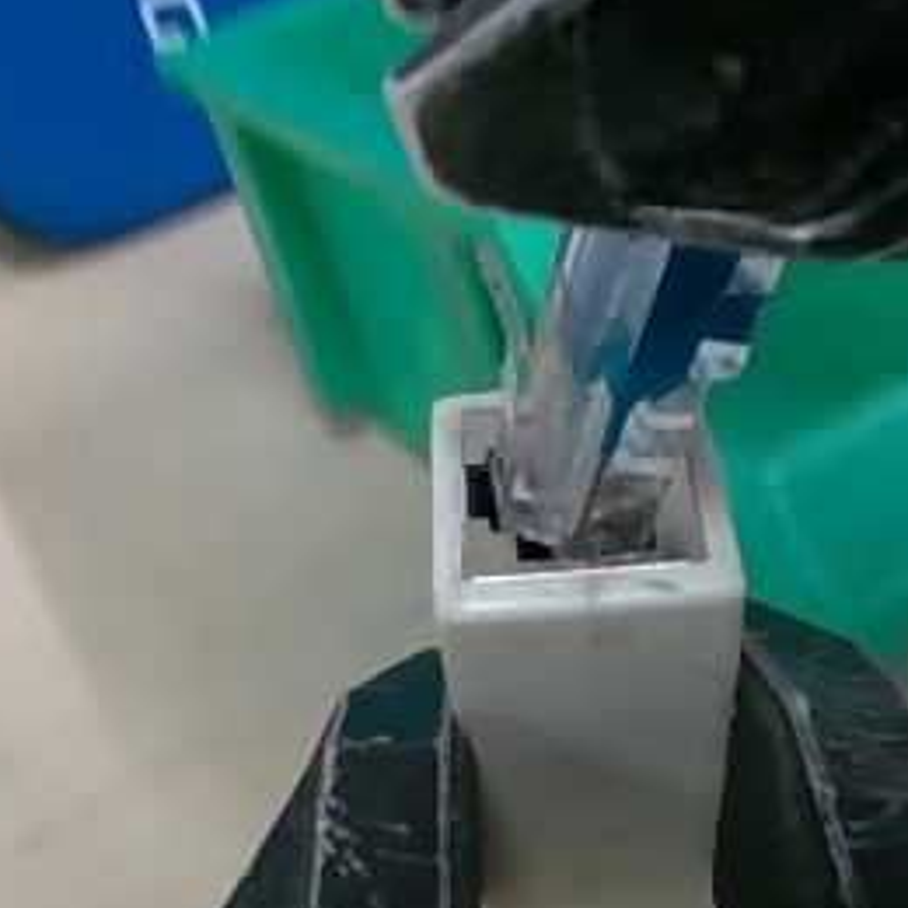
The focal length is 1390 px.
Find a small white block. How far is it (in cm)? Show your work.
Pixel: (588, 675)
Edge pixels: (445, 667), (735, 667)
Size in pixels = 735 - 445 = 290 px
Real size: about 1.7 cm
Depth = focal length * real size / size in pixels = 1390 * 1.7 / 290 = 8.1 cm
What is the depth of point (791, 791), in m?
0.07
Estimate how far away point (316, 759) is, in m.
0.08
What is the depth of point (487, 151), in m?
0.06
